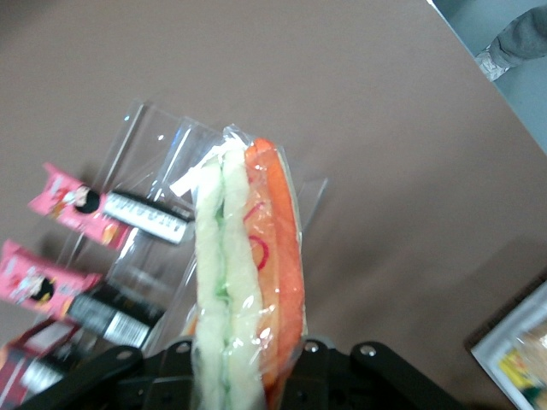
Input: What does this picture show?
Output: It shows a robot gripper at a clear-wrapped package on a grayish-brown surface, with pink and black wrapped items nearby.
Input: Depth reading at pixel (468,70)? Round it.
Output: Approximately 44 cm.
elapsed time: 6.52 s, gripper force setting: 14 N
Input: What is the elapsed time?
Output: The elapsed time is 6.52 s.
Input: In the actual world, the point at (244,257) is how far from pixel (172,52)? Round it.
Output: Approximately 40 cm.
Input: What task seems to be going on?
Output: Picking up or placing packaged items
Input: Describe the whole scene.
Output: A clear plastic package with pale green and orange contents is at the black gripper at the bottom of the view. Several pink and black wrapped items lie to the left near clear plastic, on a plain grayish-brown surface. Another package is partly visible at the right edge.
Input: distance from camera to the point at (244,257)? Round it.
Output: Approximately 12 cm.
